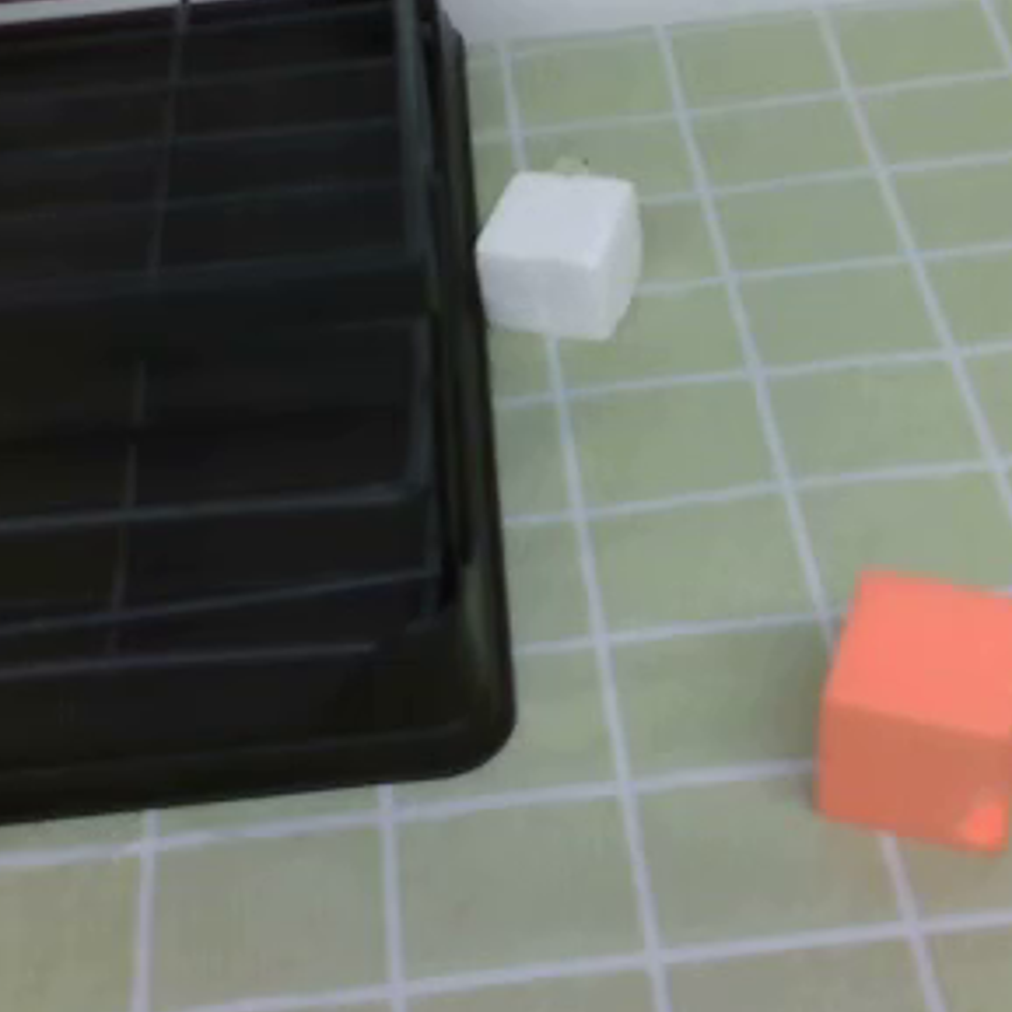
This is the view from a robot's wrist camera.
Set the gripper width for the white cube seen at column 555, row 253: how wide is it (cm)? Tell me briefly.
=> 4.5 centimetres wide.
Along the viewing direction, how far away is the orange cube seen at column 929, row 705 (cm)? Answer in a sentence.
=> The camera is 40.8 centimetres from the orange cube seen at column 929, row 705.
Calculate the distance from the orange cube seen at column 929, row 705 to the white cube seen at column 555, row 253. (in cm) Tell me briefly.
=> Estimated: 17.5 centimetres.
